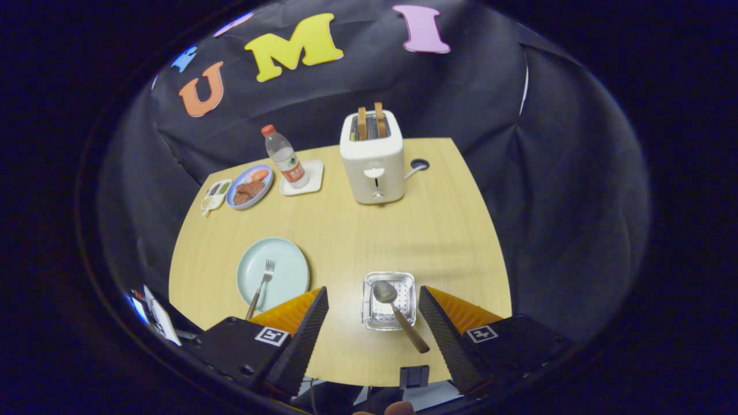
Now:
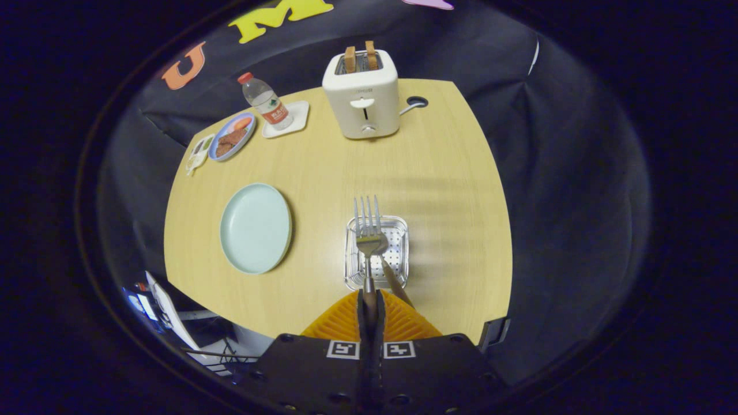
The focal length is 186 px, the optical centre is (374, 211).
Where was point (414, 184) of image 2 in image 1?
[419, 244]
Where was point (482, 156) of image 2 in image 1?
[479, 213]
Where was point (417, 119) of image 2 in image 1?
[420, 183]
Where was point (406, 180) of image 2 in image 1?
[412, 242]
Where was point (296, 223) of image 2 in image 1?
[313, 277]
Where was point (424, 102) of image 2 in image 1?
[426, 165]
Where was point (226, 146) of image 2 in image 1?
[244, 195]
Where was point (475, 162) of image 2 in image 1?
[473, 219]
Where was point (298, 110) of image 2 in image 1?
[314, 170]
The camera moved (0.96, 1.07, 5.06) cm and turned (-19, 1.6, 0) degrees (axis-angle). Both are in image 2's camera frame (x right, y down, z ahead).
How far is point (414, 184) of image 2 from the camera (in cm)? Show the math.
Same point in image 1: (419, 244)
Lens distortion: small
Corrected for the turn = (419, 244) rotated by (19, -1.6, 0) degrees = (413, 182)
Parallax in y = 182 - 184 = -2 px, too small to triangulate
Estimated depth ≈ 34.3 cm
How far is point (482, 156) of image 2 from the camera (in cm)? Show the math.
Same point in image 1: (479, 213)
Lens distortion: too large to triangulate
Estimated depth ≈ 34.4 cm
